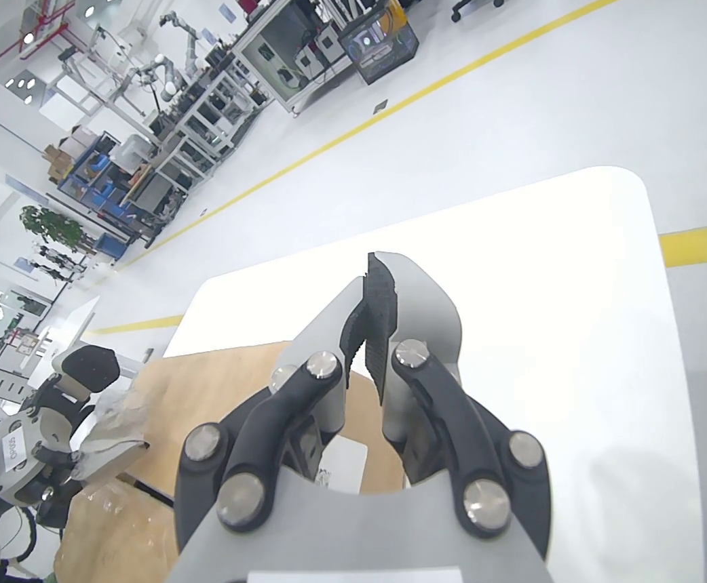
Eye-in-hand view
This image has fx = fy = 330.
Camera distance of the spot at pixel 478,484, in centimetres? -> 6
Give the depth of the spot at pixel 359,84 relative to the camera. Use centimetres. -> 272
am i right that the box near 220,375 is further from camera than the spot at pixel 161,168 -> No.
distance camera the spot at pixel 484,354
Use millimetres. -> 305
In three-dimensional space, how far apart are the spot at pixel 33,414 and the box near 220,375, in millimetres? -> 170
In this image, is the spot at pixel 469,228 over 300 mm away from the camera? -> Yes.
